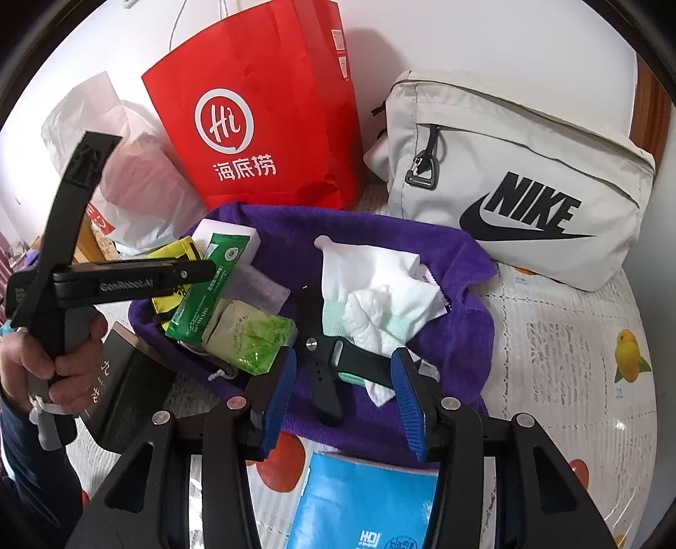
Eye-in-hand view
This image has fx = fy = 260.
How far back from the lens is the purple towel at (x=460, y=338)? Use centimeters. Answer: Roughly 17.3 cm.
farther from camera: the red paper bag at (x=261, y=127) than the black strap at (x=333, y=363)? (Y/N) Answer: Y.
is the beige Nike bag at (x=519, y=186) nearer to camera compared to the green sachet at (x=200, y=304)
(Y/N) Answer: Y.
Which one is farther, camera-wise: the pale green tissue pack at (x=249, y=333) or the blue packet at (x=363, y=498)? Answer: The pale green tissue pack.
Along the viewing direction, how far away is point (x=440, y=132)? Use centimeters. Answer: Roughly 19.8 cm.
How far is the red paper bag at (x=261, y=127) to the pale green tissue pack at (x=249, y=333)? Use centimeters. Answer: Roughly 20.3 cm.
